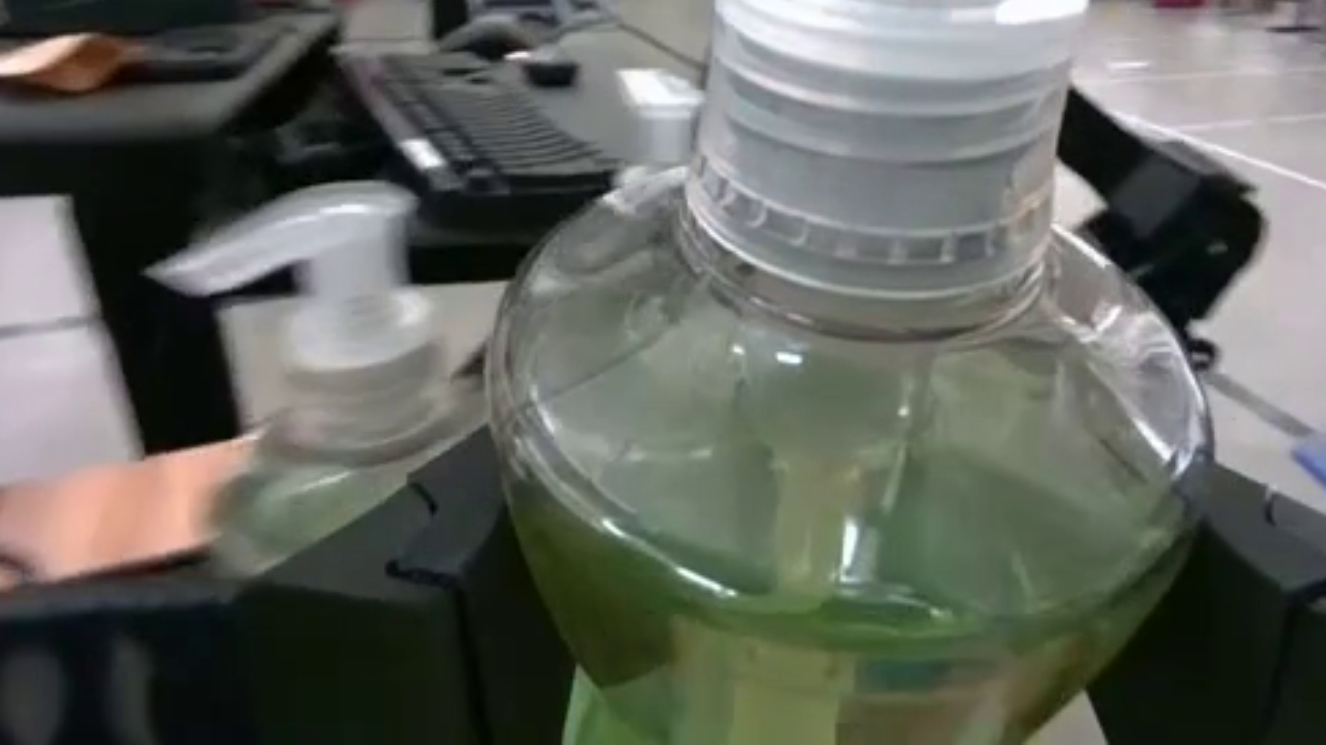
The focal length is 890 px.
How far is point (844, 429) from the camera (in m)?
0.062
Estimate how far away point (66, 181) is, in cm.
53.8
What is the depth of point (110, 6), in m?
0.657
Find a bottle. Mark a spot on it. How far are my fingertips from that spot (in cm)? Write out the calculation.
Where the fingertips would meet: at (823, 416), depth ≈ 11.0 cm
Bottle: at (852, 429), depth ≈ 6.2 cm
Forward = object depth - fingertip depth = 6.2 - 11.0 = -4.8 cm
Right of the fingertips ≈ -0.2 cm
Down from the fingertips ≈ -0.7 cm
Straight-line distance = √(forward² + right² + down²) = √((-4.8)² + (-0.2)² + (-0.7)²) = 4.9 cm
